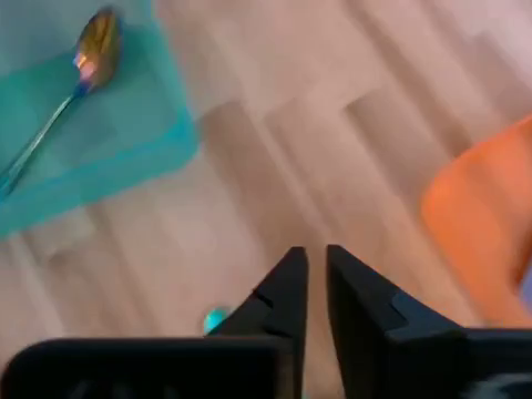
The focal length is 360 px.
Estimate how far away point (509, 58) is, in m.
0.240
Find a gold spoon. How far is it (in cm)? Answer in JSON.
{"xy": [95, 60], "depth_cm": 22.9}
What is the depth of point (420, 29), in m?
0.245
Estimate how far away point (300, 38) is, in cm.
24.6
